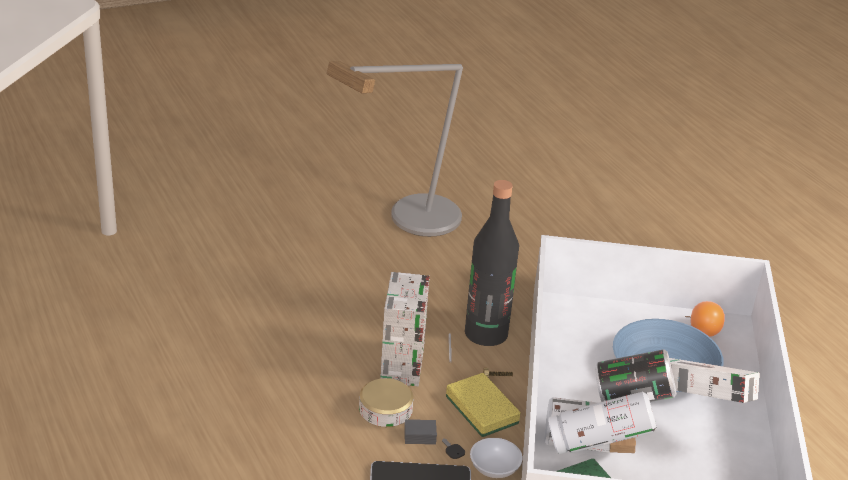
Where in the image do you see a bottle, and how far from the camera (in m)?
(493,273), 2.121 m

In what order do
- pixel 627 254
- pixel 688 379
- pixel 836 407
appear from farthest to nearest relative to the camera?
pixel 627 254
pixel 836 407
pixel 688 379

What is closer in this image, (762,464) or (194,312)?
(762,464)

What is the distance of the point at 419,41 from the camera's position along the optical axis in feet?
10.450

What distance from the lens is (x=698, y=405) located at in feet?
6.915

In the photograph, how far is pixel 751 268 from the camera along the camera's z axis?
226.6cm

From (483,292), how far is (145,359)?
0.568 metres

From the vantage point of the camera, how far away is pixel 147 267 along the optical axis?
7.656 feet

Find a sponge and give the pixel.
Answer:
[482, 404]

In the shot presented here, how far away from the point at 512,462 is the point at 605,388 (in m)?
0.183

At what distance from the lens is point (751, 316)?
2.317m

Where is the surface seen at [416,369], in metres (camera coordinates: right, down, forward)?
(-0.012, 0.209, 2.087)

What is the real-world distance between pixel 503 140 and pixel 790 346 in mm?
822

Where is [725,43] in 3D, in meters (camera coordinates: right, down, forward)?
(0.768, -0.501, 3.288)

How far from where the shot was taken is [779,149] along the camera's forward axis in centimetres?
284.4

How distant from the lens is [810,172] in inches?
109.01

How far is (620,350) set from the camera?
2.176 meters

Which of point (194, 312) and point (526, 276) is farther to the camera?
point (526, 276)

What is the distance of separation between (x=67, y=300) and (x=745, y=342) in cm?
118.3
